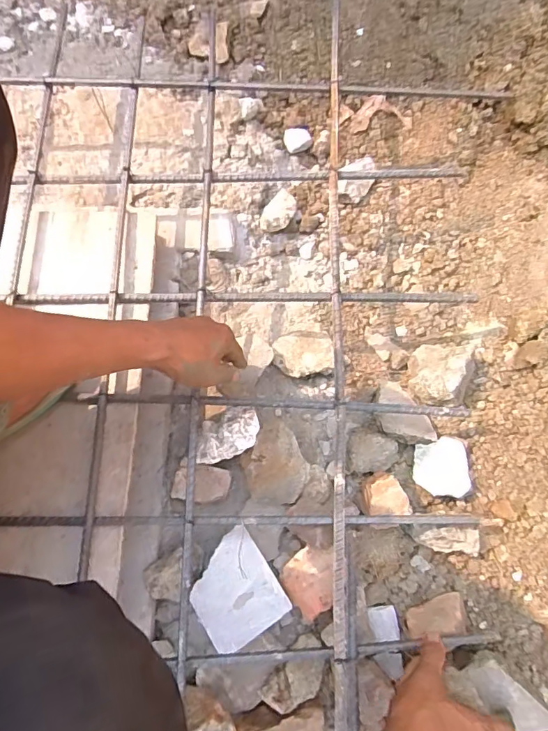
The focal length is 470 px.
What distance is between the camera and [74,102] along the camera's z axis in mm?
777

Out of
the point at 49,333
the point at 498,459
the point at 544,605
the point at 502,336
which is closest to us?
the point at 49,333

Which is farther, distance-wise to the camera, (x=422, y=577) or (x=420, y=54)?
(x=420, y=54)

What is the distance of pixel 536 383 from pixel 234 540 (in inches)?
17.00

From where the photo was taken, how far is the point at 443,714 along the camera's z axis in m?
0.406

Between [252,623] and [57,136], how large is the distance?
30.63 inches

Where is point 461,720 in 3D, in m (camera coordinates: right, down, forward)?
(0.163, 0.309, 0.409)

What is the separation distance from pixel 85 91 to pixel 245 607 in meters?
0.812

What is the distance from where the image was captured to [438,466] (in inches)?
23.71

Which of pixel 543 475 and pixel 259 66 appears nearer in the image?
pixel 543 475

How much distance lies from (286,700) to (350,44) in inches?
38.61

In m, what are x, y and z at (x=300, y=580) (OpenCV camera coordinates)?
(0.031, 0.255, 0.558)

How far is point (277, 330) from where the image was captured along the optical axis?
70.3cm

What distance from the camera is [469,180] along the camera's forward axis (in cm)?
75.7

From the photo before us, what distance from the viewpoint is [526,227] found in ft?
2.294

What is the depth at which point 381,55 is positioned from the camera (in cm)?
80.8

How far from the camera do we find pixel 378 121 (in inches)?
31.58

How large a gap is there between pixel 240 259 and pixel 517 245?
41.5cm

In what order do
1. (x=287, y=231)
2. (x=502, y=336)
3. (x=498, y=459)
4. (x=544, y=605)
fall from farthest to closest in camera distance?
1. (x=287, y=231)
2. (x=502, y=336)
3. (x=498, y=459)
4. (x=544, y=605)

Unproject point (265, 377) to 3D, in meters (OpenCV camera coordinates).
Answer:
(-0.012, 0.018, 0.679)

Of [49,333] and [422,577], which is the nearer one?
[49,333]

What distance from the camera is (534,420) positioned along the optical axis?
1.964 ft

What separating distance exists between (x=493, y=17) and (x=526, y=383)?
55.2 centimetres
